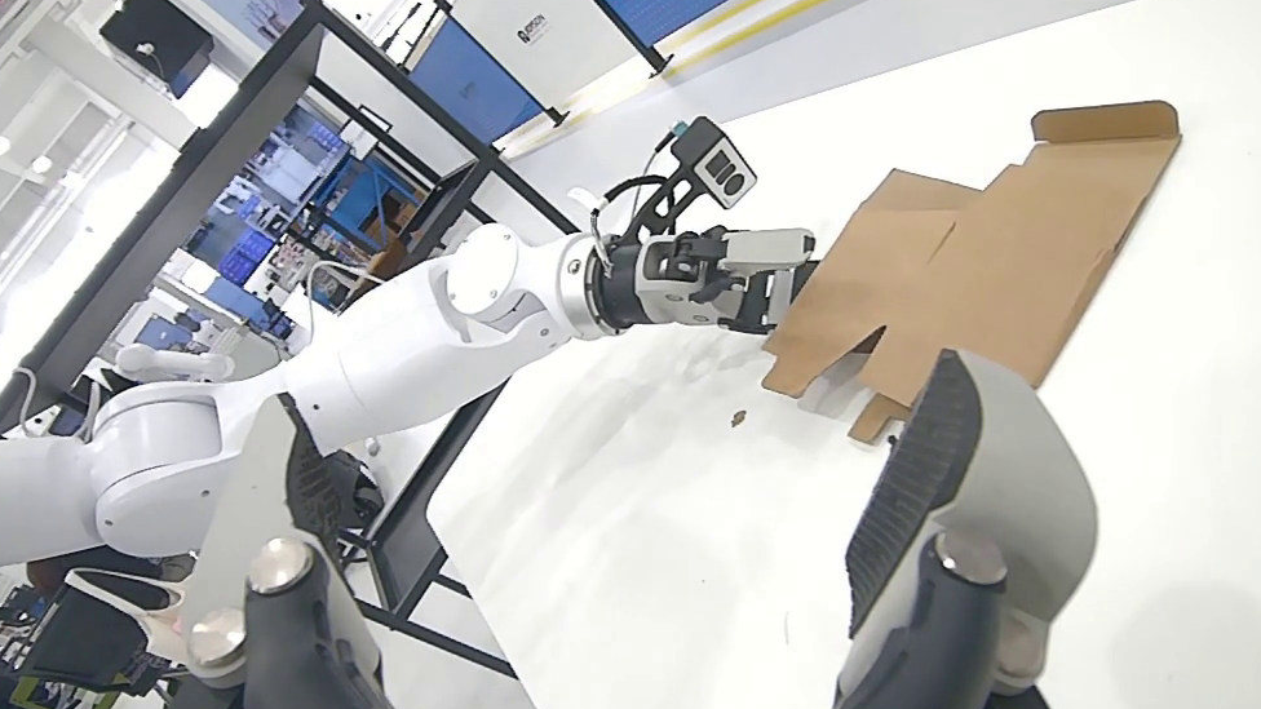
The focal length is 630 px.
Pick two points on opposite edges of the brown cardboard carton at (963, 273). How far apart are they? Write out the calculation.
Actual size: about 22.7 cm
Edge pixels: (854, 435), (1075, 109)
Size in the image = sqrt((1075 - 854)^2 + (435 - 109)^2) = 394 px
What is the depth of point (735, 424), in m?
0.439
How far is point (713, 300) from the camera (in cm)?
40.3
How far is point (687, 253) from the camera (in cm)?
38.9
